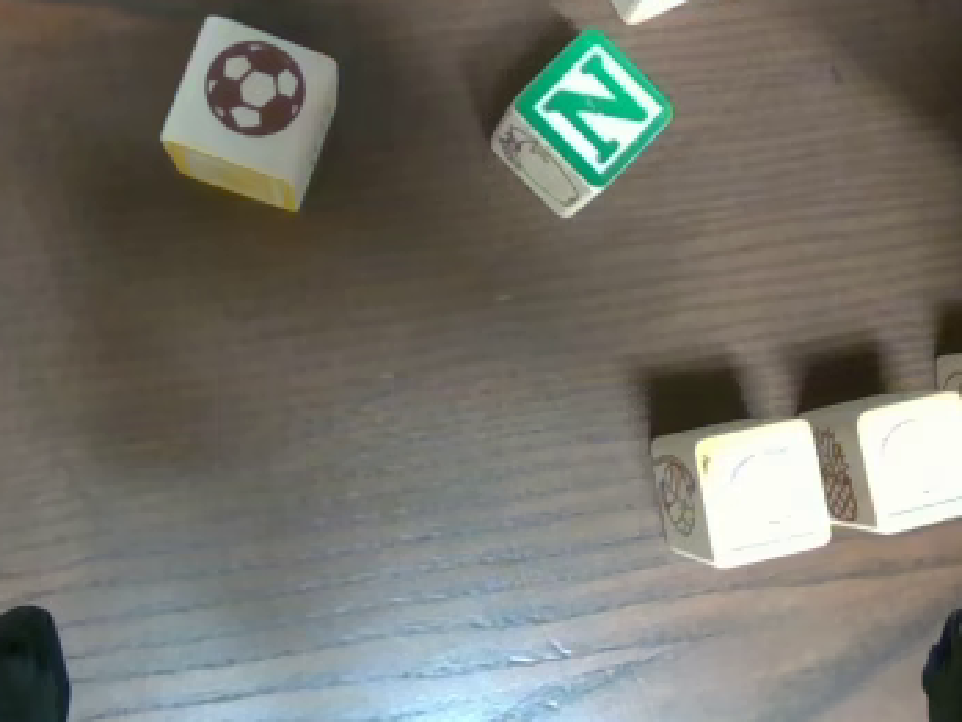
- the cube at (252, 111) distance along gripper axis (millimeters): 125
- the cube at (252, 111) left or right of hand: left
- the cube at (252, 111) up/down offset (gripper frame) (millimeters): up 33
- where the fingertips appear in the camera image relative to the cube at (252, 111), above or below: below
